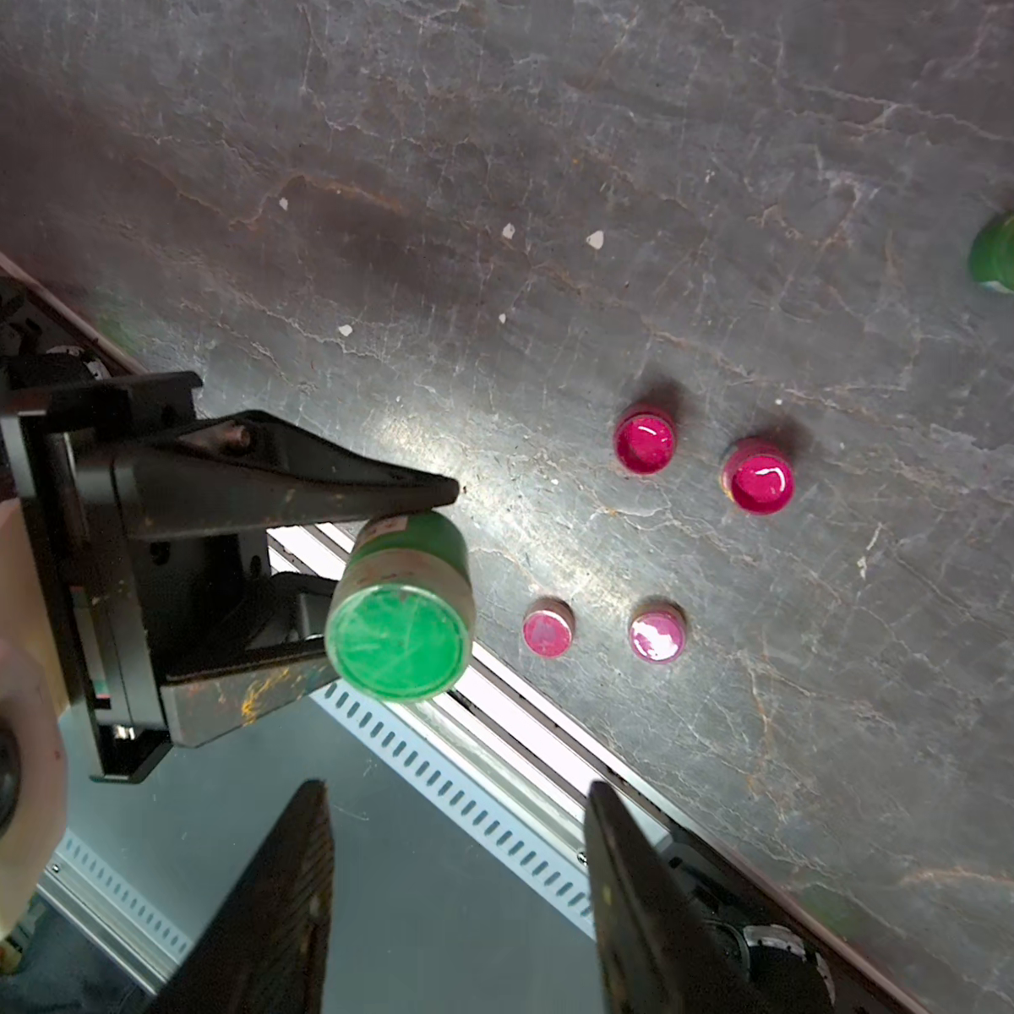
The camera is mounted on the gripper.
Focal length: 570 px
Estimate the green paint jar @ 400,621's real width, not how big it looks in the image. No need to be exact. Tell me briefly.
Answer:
I'd say 3 centimeters.
